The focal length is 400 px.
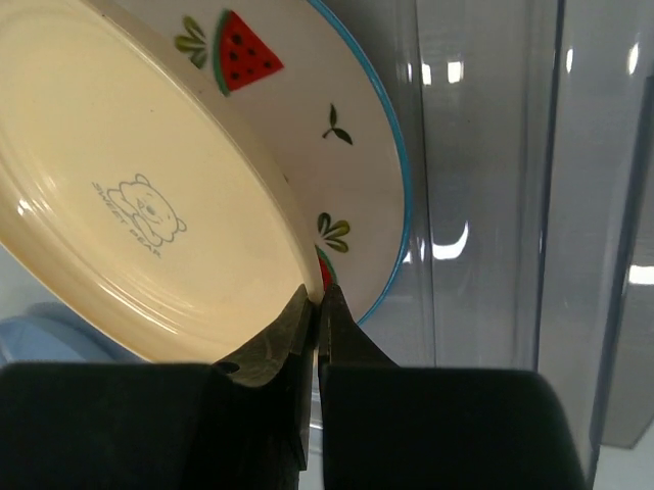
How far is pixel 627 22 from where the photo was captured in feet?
0.440

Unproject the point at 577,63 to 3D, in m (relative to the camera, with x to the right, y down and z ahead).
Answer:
(0.088, -0.065, 0.144)

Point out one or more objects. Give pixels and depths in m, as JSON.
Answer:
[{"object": "orange-yellow plate", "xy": [143, 204], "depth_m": 0.174}, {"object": "white printed plate", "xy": [360, 153], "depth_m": 0.183}]

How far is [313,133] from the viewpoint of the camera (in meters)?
0.187

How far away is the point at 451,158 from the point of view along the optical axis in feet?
0.573

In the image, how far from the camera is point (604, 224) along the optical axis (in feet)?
0.535

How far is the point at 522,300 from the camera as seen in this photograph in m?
0.191

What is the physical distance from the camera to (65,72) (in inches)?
5.50

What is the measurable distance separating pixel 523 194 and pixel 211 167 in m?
0.127

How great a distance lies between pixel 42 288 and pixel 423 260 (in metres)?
0.342

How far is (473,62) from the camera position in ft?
0.511

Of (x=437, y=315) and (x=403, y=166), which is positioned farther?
(x=437, y=315)

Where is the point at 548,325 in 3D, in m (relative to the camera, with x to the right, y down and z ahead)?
(0.102, 0.040, 0.191)

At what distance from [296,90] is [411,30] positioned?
0.055 metres

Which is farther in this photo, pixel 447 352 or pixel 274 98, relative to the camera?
pixel 447 352

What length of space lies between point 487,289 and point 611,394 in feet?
0.264

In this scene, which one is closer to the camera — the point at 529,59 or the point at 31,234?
the point at 529,59

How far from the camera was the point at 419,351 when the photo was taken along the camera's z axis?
0.746 feet
